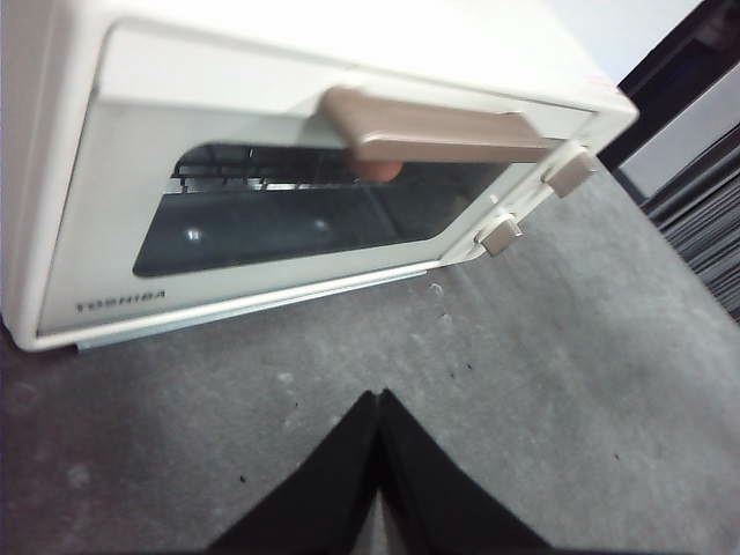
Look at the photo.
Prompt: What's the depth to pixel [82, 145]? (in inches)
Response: 6.4 inches

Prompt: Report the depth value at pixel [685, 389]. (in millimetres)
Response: 631 millimetres

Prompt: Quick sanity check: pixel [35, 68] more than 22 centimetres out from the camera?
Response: no

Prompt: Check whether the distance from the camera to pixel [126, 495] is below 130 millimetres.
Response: no

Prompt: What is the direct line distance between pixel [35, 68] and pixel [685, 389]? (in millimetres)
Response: 695 millimetres

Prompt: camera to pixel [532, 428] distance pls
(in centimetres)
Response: 44.2 centimetres

